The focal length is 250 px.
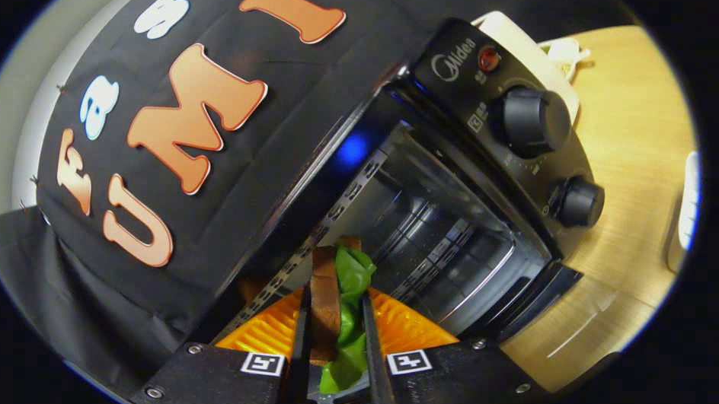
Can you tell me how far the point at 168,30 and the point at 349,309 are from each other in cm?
83.7

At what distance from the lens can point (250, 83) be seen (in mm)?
456

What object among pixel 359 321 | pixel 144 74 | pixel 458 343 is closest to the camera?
pixel 458 343

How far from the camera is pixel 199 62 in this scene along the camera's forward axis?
1.370ft

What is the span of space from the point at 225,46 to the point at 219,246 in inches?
22.67

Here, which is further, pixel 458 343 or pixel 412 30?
pixel 412 30

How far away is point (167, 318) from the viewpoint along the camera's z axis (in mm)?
587

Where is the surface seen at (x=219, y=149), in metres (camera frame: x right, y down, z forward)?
(-0.313, -0.133, 0.487)

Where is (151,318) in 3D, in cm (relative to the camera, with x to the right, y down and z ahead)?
(-70.3, 49.2, 54.1)

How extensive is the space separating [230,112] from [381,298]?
0.54 meters

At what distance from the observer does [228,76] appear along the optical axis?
443 mm

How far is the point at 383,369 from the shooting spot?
0.215 ft

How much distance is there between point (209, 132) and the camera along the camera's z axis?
0.47 meters

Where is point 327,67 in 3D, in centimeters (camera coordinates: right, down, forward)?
(-6.5, -34.0, 47.1)

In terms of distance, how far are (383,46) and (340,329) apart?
0.61 metres

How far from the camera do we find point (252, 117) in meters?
0.48

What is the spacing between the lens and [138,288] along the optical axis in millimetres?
545

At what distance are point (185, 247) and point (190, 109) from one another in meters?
0.41

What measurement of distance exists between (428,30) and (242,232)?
2.447 ft

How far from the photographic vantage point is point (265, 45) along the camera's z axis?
0.43 meters

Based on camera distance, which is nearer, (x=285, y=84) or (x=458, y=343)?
(x=458, y=343)

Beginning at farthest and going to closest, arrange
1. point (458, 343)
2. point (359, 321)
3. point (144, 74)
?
1. point (144, 74)
2. point (359, 321)
3. point (458, 343)

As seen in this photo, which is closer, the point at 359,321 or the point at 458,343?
the point at 458,343
